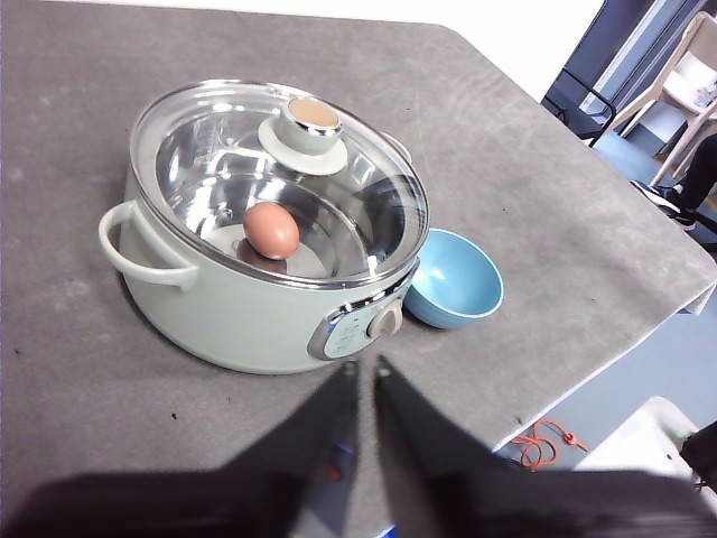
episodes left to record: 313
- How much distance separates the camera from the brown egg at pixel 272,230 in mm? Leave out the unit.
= 430
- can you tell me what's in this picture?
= a pale electric pot with a glass lid and a brown egg visible through it sits on a table next to a small blue bowl, with the blurry dark gripper at the bottom.
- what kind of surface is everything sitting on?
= it's all on a grayish-brown tabletop with a light edge.
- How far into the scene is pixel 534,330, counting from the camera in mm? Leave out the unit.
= 594
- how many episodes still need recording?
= 313 episodes
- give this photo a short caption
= egg under a glass lid
